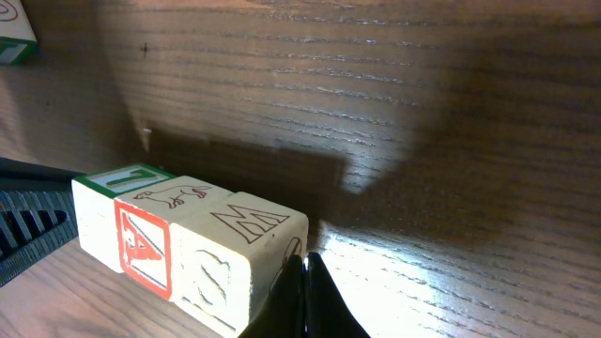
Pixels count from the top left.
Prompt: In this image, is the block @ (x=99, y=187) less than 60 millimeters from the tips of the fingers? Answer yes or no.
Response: No.

